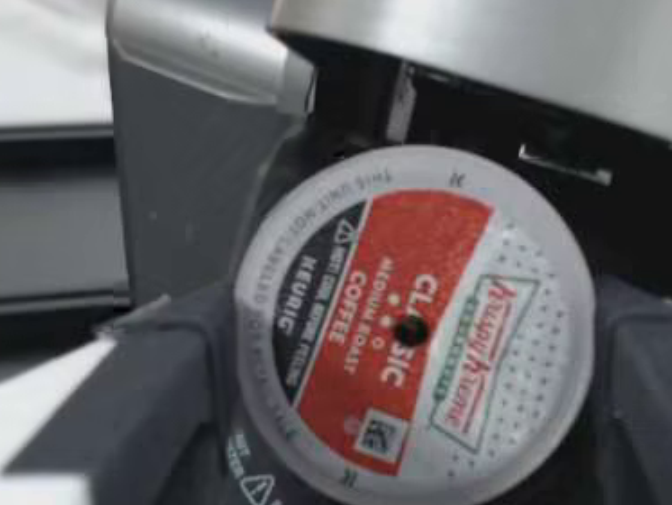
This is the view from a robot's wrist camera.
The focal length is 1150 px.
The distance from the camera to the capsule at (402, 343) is 12 centimetres.
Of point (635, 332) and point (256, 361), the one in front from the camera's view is point (635, 332).
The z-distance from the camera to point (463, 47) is 17 centimetres.
